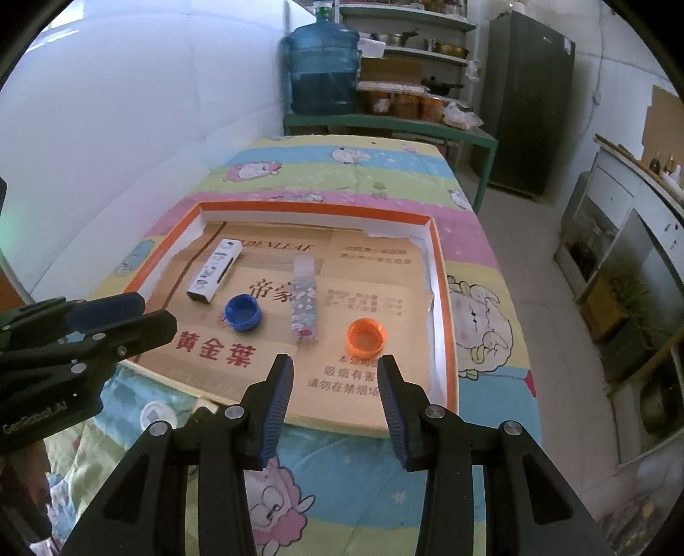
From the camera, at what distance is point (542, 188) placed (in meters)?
1.525

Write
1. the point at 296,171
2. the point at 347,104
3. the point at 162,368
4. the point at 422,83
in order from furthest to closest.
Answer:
the point at 422,83
the point at 347,104
the point at 296,171
the point at 162,368

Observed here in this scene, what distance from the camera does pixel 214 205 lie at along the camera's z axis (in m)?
0.304

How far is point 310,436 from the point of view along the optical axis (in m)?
0.154

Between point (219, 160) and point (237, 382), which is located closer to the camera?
point (237, 382)

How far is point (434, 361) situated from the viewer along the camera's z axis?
19.1cm

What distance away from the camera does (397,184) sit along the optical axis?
0.401m

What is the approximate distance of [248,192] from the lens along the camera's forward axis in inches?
15.06

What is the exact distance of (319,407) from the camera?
0.556ft

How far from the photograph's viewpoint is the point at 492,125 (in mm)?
1332

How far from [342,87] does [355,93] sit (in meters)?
0.057

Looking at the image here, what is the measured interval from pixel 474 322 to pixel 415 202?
214mm

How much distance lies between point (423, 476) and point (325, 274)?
19.0 cm

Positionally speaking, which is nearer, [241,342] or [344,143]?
[241,342]

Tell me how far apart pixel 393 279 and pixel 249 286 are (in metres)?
0.137

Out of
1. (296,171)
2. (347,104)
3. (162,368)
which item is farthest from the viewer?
(347,104)

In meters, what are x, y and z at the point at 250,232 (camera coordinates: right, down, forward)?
(-0.106, -0.074, 0.305)

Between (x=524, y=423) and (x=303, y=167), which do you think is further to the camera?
(x=303, y=167)

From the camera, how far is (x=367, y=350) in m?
0.194

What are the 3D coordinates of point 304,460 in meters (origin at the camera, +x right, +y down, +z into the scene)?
(-0.021, 0.107, 0.144)

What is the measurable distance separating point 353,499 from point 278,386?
10.3 cm

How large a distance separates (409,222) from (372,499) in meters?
0.264

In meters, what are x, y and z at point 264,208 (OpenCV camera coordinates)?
(-0.088, -0.102, 0.300)
